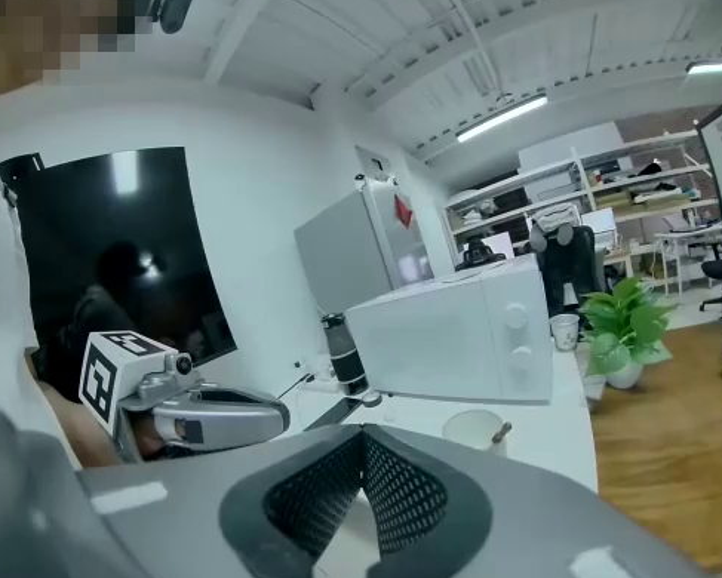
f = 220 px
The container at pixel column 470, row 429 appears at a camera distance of 24.2 centimetres.
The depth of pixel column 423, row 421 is 40.9 centimetres.
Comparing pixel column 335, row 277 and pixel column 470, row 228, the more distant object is pixel column 470, row 228.
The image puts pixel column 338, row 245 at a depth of 110.9 centimetres.
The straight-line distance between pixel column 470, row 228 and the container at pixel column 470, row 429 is 329.1 centimetres.
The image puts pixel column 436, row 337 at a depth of 43.7 centimetres.
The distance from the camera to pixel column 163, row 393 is 14.2 centimetres.
